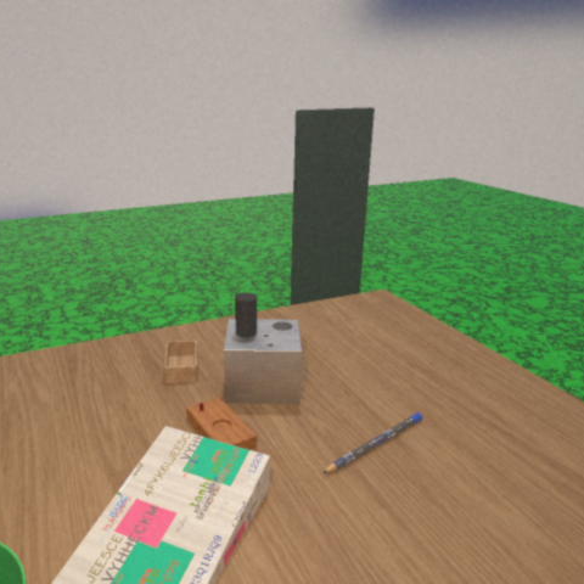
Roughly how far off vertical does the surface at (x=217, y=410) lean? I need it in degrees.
90

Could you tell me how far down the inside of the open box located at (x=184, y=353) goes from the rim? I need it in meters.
0.02

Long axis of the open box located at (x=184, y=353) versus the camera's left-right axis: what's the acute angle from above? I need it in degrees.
80

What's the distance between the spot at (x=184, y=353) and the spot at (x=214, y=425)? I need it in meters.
0.17

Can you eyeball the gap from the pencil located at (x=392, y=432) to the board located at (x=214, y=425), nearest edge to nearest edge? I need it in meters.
0.07

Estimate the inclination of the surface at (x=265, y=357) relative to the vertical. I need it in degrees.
2

